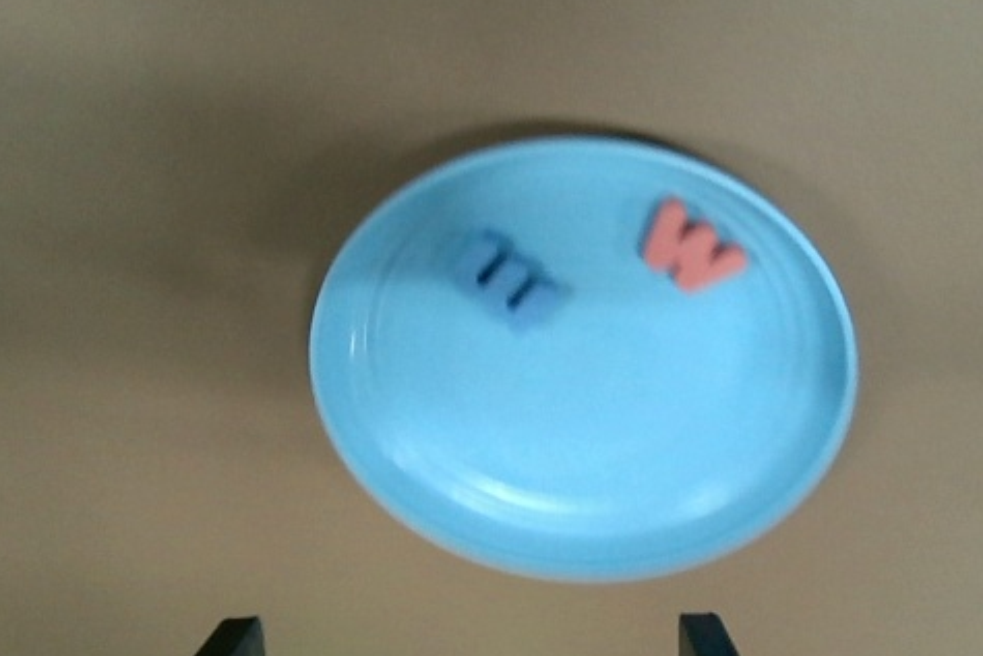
(1) Along the gripper's pointing direction, how far is the fingertip plane from the light blue plate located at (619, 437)?
Solution: 164 mm from the fingertips.
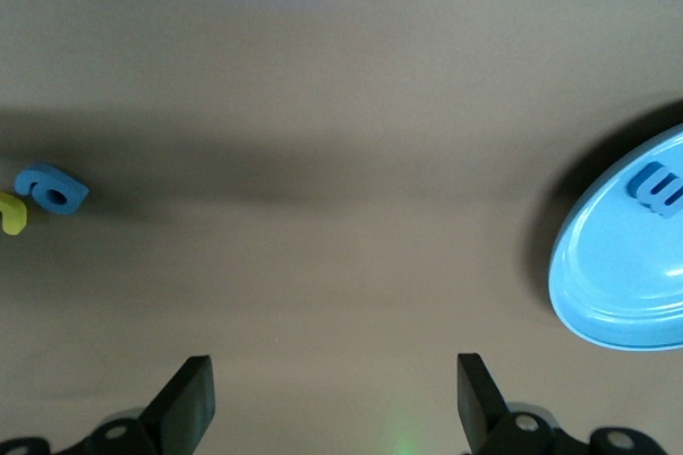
(2) Along the gripper's pointing direction, how far is the fingertip plane from the blue plate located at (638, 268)?
Solution: 142 mm from the fingertips.
